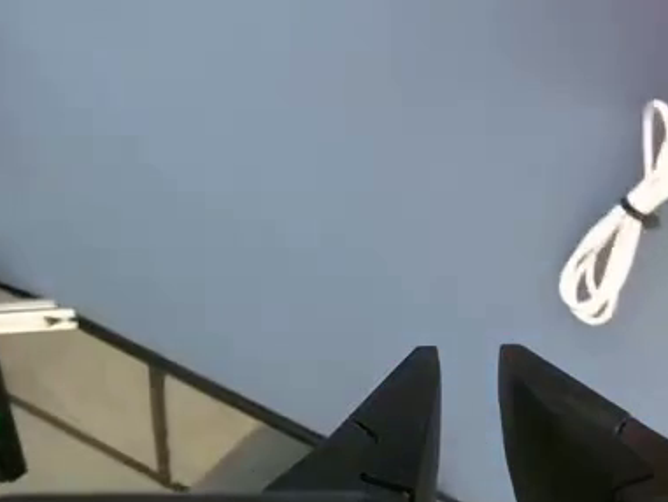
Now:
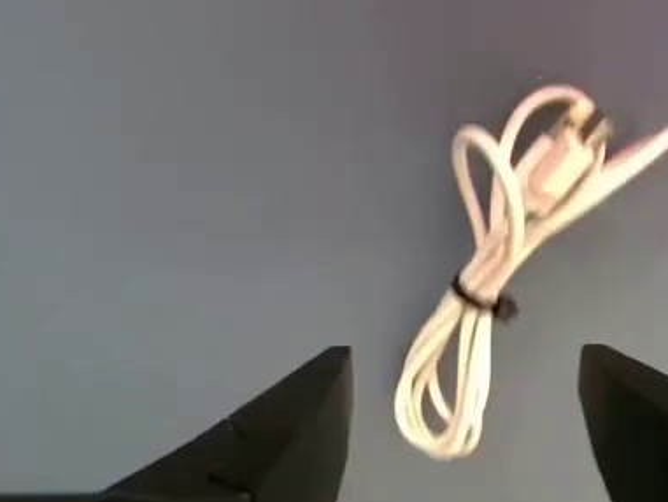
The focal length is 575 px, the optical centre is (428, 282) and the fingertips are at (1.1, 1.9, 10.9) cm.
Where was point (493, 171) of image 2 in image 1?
[666, 131]
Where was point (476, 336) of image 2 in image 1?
[627, 236]
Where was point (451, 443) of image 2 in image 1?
[592, 303]
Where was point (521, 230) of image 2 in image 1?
out of view
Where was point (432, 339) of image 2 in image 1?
[599, 231]
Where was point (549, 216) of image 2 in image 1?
out of view
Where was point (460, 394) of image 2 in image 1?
[606, 276]
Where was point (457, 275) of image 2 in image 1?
[626, 193]
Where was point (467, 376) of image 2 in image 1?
[614, 264]
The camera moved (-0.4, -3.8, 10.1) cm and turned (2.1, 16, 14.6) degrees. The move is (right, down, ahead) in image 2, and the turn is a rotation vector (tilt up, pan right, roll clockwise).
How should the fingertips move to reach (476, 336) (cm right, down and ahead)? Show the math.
Same point in image 1: (627, 236)
Lens distortion: small
Corrected for the turn = (627, 236) rotated by (-2.1, -16, -14.6) degrees = (446, 233)
Disparity in y = 233 - 336 = -103 px
Pixels from centre = 233 - 282 = -49 px
Depth = (focal length * move down - pixels from centre * move ahead) / disparity = (575 * (-3.8) - (-49) * 10.1) / (-103) = (-2185 - (-494.9)) / (-103) = -1690.1 / (-103) = 16.4 cm
Right of the camera = (x - centre x) * depth / focal length = (476 - 428) * 16.4 / 575 = 1.4 cm
Down from the camera = (y - centre y) * depth / focal length = (336 - 282) * 16.4 / 575 = 1.5 cm
From the fingertips = (right, down, depth) - fingertips = (1.4, 1.5, 16.4) - (1.1, 1.9, 10.9) = (0.3, -0.4, 5.5) cm
Between the fingers? no
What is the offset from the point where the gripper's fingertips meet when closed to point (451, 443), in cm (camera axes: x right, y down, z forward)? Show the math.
Same point in image 1: (592, 303)
Lens distortion: small
Corrected for the turn = (592, 303) rotated by (-2.1, -16, -14.6) degrees = (432, 302)
Disparity in y = 302 - 443 = -141 px
Pixels from centre = 302 - 282 = 20 px
Depth = (focal length * move down - pixels from centre * move ahead) / disparity = (575 * (-3.8) - 20 * 10.1) / (-141) = (-2185 - 202) / (-141) = -2387 / (-141) = 16.9 cm
Right of the camera = (x - centre x) * depth / focal length = (451 - 428) * 16.9 / 575 = 0.7 cm
Down from the camera = (y - centre y) * depth / focal length = (443 - 282) * 16.9 / 575 = 4.7 cm
From the fingertips = (right, down, depth) - fingertips = (0.7, 4.7, 16.9) - (1.1, 1.9, 10.9) = (-0.4, 2.8, 6.0) cm
Between the fingers? no
